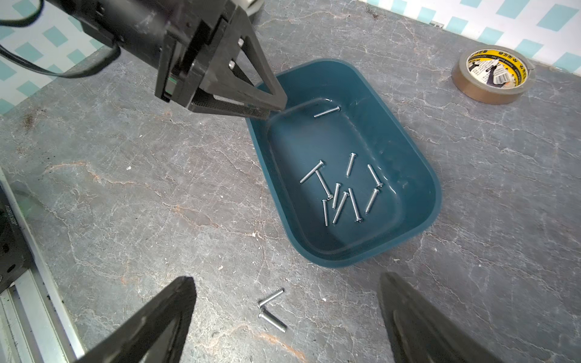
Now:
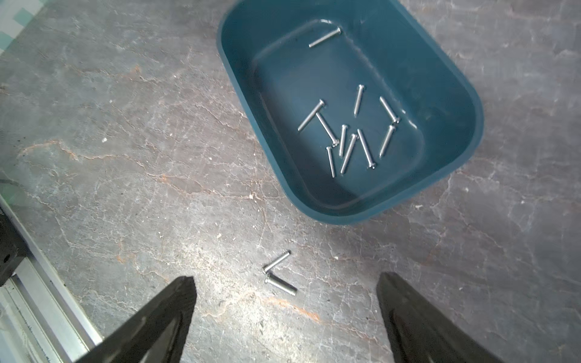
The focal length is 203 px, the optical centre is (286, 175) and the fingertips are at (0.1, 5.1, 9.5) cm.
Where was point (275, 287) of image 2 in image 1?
[267, 322]
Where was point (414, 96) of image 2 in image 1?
[395, 167]
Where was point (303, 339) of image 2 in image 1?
out of view
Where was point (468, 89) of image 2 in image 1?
[428, 168]
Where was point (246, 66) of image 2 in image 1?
[262, 124]
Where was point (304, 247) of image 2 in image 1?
[297, 286]
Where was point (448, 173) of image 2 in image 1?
[419, 232]
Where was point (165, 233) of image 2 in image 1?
[171, 260]
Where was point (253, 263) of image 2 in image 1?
[249, 297]
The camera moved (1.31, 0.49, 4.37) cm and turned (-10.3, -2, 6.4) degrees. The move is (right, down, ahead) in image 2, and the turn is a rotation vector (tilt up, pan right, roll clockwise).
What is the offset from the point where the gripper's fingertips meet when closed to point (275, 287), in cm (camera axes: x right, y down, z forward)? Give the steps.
In image 1: (267, 322)
Lens distortion: small, but non-square pixels can throw off triangulation
Estimated depth ≈ 21.1 cm
Right of the camera ≈ -1.1 cm
Down from the camera ≈ 10.8 cm
Offset = (right, down, depth) - fingertips = (-1.1, 10.8, 21.1) - (0.1, 5.1, 9.5) = (-1.2, 5.7, 11.6) cm
Would closing now pinch that exact spot? no
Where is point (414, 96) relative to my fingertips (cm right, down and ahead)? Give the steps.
In image 1: (395, 167)
Lens distortion: small, but non-square pixels can throw off triangulation
Estimated depth ≈ 20.8 cm
Right of the camera ≈ 13.1 cm
Down from the camera ≈ -7.6 cm
Offset = (right, down, depth) - fingertips = (13.1, -7.6, 20.8) - (0.1, 5.1, 9.5) = (13.0, -12.7, 11.3) cm
Would closing now pinch that exact spot? no
